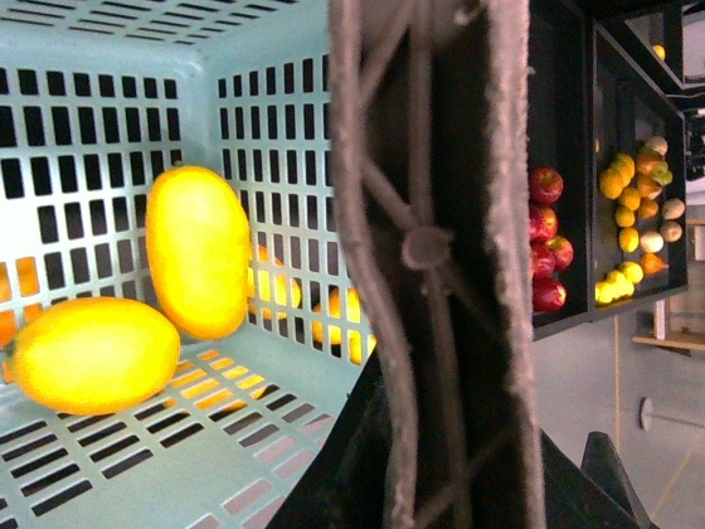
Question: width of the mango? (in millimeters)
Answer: About 60 millimetres.

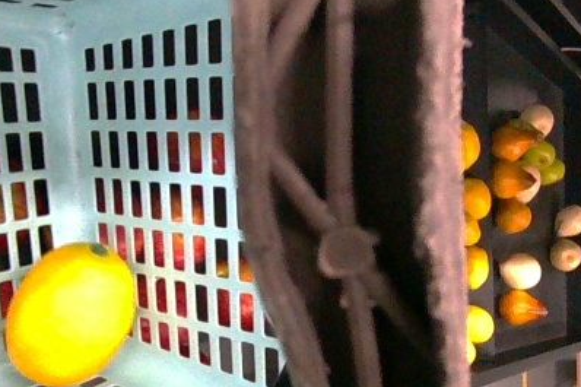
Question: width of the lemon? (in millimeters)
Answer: About 64 millimetres.

